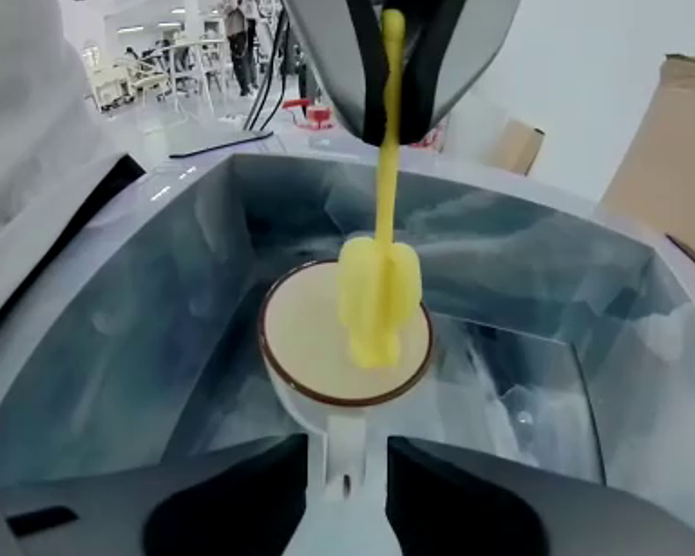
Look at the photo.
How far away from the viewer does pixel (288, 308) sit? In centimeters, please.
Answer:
Approximately 12.0 centimeters.
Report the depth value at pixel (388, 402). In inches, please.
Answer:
Approximately 4.0 inches.
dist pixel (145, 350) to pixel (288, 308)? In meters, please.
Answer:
Approximately 0.086 meters.
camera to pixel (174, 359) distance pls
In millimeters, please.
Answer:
Approximately 150 millimeters.
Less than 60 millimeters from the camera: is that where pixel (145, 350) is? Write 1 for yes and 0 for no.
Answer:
0
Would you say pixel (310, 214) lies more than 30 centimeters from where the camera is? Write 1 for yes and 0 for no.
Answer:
0
